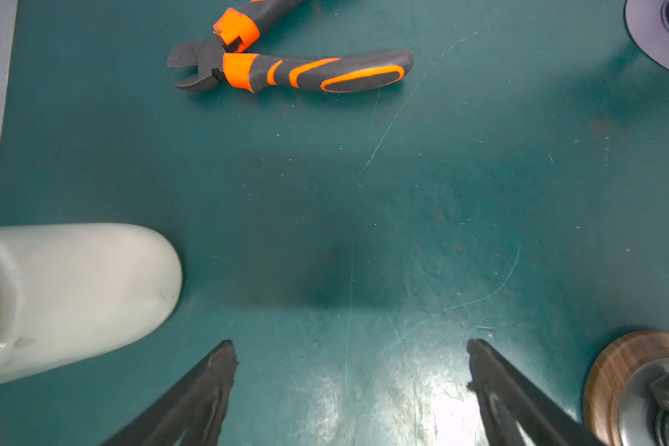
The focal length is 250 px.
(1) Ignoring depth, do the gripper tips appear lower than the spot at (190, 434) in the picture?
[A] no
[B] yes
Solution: [A] no
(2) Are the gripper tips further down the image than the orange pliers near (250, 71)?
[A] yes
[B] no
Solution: [A] yes
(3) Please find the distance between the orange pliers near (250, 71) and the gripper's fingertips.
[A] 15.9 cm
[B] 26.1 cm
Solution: [A] 15.9 cm
